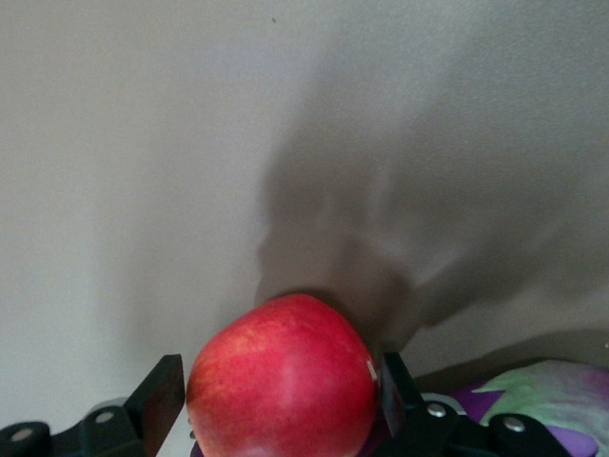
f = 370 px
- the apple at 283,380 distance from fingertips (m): 0.041
